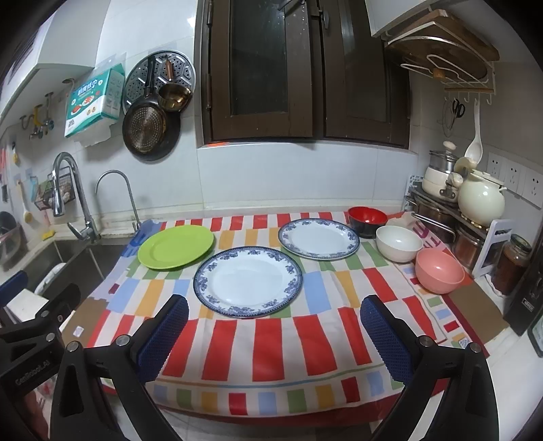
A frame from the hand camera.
### How far into the scene is the striped cloth at (272, 339), counting from the camera, in inches?
about 11.6 in

### I want to know how far the green plate at (176, 246) is from the camera. I need it in inches.
about 21.1 in

### The green plate at (176, 246) to the white bowl at (399, 242), how far, in inches?
about 23.8 in

### i need the depth for the white bowl at (399, 242)
I need it in inches.
about 19.3 in

